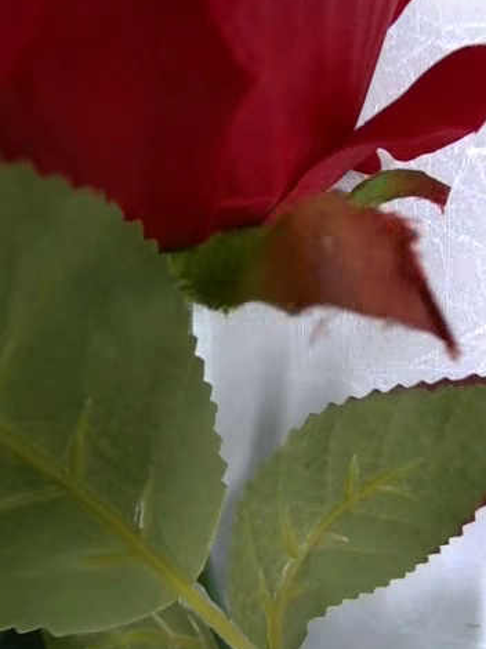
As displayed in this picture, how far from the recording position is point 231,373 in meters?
0.105

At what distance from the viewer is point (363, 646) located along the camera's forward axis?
11.0 centimetres

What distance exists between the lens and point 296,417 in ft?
0.347

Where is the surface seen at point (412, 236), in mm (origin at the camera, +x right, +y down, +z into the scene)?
(32, -16, 102)

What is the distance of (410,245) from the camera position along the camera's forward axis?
0.103m

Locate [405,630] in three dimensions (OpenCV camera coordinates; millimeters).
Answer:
(35, 66, 110)

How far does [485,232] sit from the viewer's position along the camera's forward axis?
0.102m

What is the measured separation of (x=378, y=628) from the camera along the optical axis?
0.361 feet

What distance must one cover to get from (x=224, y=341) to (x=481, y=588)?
0.076 m

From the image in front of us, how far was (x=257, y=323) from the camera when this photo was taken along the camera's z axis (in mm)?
104

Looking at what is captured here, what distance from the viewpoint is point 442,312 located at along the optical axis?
10.4cm

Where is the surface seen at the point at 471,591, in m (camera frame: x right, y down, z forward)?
(0.049, 0.057, 0.109)

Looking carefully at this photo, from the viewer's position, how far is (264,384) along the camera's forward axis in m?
0.106
